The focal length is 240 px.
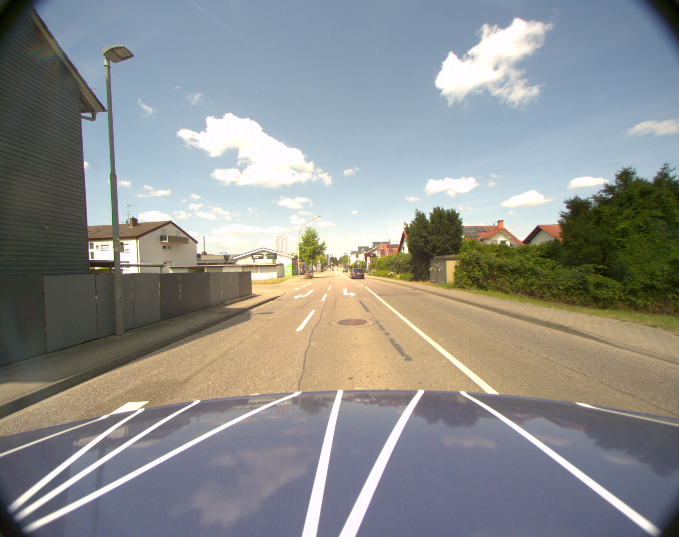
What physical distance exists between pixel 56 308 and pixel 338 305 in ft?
27.9

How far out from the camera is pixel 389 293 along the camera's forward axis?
15.1 metres

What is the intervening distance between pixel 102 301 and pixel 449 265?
59.3 feet

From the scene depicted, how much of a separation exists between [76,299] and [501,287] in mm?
17281

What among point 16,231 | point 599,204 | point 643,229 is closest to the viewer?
point 16,231

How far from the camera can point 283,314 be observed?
30.1 ft

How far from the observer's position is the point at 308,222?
2881 centimetres

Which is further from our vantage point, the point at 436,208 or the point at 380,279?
the point at 380,279

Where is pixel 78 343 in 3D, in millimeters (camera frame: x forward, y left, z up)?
(4894, 5391, -1476)

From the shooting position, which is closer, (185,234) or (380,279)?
(380,279)

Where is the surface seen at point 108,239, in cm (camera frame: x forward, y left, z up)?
(542, 528, 73)

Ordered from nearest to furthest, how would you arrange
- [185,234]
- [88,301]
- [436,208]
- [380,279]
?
1. [88,301]
2. [436,208]
3. [380,279]
4. [185,234]

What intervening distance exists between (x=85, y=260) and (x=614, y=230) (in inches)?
950

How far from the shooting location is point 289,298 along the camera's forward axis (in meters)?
14.5

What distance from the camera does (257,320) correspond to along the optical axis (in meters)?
8.29

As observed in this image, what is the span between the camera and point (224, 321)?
26.0 ft

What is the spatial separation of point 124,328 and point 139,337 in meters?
0.40

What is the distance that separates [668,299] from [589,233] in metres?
4.49

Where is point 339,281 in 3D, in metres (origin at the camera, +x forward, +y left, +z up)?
(27.87, 0.12, -1.23)

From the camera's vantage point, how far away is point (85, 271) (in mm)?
7734

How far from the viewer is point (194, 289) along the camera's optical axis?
28.7ft

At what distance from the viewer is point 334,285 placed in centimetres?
2234

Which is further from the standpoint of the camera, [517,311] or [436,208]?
[436,208]
